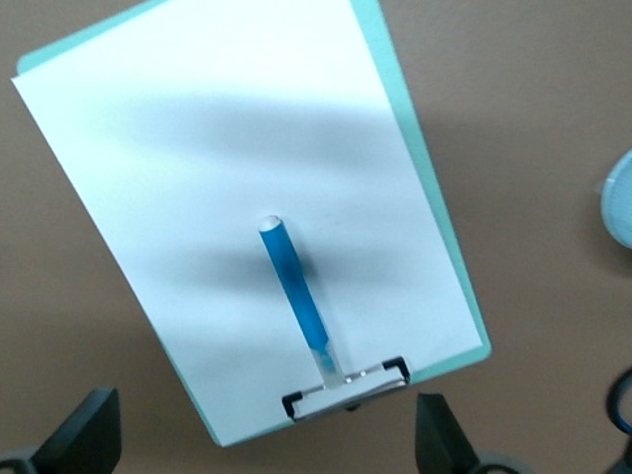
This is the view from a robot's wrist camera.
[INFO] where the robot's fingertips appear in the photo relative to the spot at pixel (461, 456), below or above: above
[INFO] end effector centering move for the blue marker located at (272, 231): 0.01 m to the left; 0.03 m up
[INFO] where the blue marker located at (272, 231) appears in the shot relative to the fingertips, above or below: above
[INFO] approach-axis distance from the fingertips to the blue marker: 0.17 m
